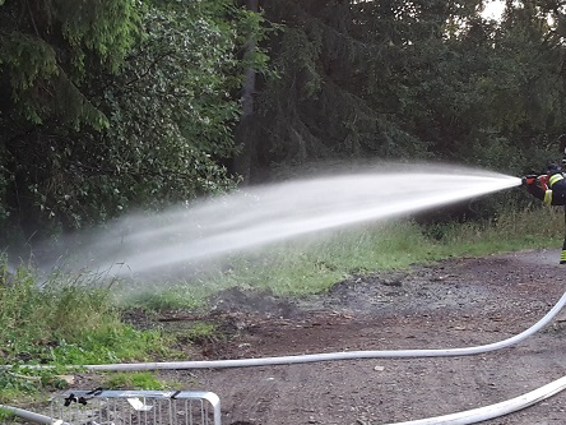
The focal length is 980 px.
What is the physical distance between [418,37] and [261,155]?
13.8 ft

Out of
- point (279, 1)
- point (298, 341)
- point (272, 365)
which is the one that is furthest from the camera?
point (279, 1)

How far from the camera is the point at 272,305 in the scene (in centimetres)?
961

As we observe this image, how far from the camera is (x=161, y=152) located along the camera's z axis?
10975 millimetres

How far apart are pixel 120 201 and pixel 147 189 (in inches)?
13.0

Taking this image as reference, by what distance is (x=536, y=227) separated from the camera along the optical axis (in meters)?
19.1

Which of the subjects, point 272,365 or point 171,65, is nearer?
point 272,365

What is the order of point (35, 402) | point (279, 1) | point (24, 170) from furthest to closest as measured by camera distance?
point (279, 1)
point (24, 170)
point (35, 402)

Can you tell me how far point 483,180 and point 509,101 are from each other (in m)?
10.5

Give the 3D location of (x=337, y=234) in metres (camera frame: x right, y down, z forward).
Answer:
(0.80, 0.32, 14.44)

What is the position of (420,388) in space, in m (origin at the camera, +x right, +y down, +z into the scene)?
(0.81, 1.05, 5.82)

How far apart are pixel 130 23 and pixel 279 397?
193 inches

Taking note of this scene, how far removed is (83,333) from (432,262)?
8.65 m

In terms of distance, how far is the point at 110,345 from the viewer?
22.8 feet

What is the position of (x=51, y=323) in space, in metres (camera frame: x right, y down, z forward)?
(-1.70, 0.82, 7.14)

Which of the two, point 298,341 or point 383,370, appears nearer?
point 383,370

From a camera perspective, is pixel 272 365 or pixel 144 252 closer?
pixel 272 365

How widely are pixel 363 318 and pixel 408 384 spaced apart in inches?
123

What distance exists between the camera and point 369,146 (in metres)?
19.8

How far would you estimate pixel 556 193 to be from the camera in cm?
835

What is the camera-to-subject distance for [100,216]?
10883mm

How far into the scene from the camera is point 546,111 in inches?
790

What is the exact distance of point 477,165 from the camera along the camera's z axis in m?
21.2
